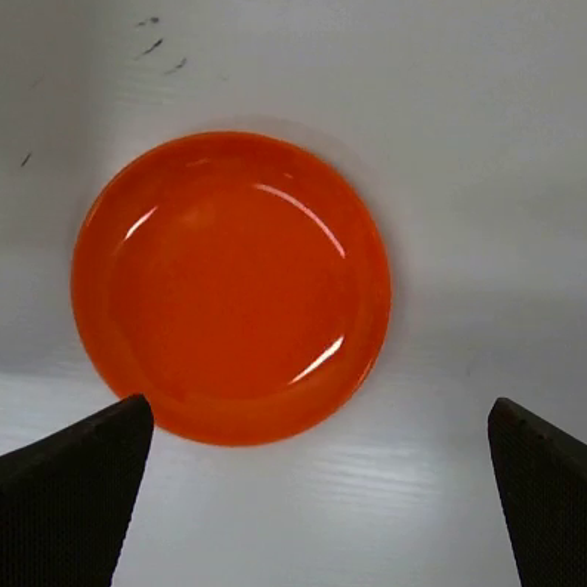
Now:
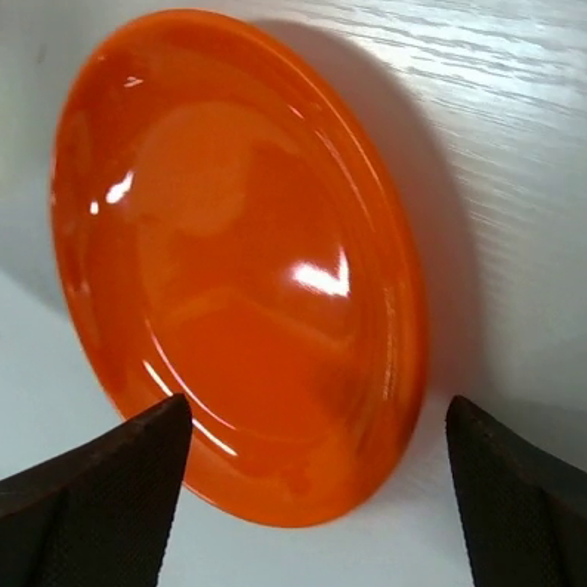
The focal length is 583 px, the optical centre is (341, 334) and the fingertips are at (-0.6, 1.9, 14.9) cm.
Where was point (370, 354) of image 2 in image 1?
[357, 304]
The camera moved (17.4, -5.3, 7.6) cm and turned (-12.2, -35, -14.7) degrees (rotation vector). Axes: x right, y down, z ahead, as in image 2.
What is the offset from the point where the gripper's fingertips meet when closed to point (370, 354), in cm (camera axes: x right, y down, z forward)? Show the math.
In image 1: (357, 304)
Lens distortion: small
With the camera's turn undone = (357, 304) rotated by (12.2, 35, 14.7) degrees = (810, 212)
Disparity in x = 810 − 370 = 440 px
Pixels from centre = 810 − 341 = 469 px
Depth = (focal length × move right − pixels from centre × move ahead) ÷ disparity = (583 × 17.4 − 469 × 7.6) ÷ 440 = (10144.2 − 3564.4) ÷ 440 = 6579.8 ÷ 440 = 15.0 cm
Right of the camera = (x − centre x) × depth ÷ focal length = (370 − 341) × 15.0 ÷ 583 = 0.7 cm
Down from the camera = (y − centre y) × depth ÷ focal length = (354 − 334) × 15.0 ÷ 583 = 0.5 cm
Offset = (right, down, depth) − fingertips = (0.7, 0.5, 15.0) − (-0.6, 1.9, 14.9) = (1.3, -1.4, 0.1) cm
Between the fingers? maybe
